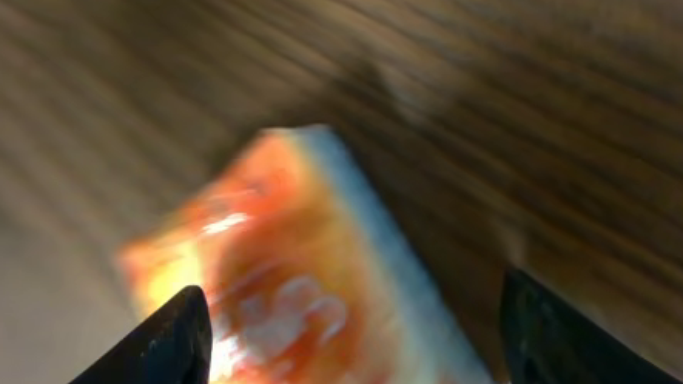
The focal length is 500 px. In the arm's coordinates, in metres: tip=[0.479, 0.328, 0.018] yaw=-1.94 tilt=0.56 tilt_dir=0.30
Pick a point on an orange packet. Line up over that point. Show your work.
Orange packet: pixel (285, 250)
Spot straight below the gripper: (339, 322)
Offset right in the image ≈ -0.010 m
Offset up in the image ≈ 0.013 m
Image right, in the arm's axes = (cos(yaw), sin(yaw)) = (cos(-1.94), sin(-1.94)) = (-0.361, -0.933)
Image up, in the arm's axes = (-sin(yaw), cos(yaw)) = (0.933, -0.361)
Move = offset right · image right + offset up · image up = -0.010 · (-0.361, -0.933) + 0.013 · (0.933, -0.361) = (0.016, 0.005) m
Goal = tip + move = (0.479, 0.328) + (0.016, 0.005) = (0.495, 0.333) m
Length of the move = √(0.016² + 0.005²) = 0.017 m
Lined up already (within 0.02 m)? 0.017 < 0.02, so yes
